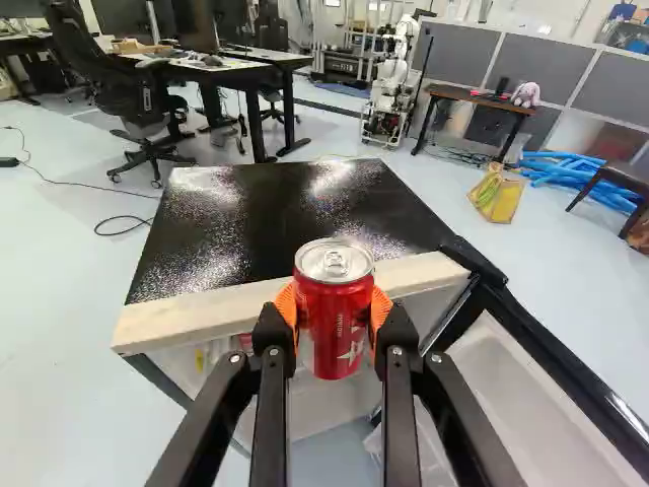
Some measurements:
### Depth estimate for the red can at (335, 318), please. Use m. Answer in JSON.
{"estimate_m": 0.17}

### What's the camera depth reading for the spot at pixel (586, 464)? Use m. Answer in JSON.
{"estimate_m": 0.25}

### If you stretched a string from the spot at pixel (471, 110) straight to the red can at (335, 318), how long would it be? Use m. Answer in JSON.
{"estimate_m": 3.37}

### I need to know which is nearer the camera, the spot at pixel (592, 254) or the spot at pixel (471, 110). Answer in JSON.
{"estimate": "spot at pixel (592, 254)"}

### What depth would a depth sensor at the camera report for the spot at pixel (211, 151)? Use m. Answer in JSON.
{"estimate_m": 2.41}

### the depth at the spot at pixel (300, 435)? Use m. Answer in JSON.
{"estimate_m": 0.80}

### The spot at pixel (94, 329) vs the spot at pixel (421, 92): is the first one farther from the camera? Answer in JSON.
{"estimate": false}

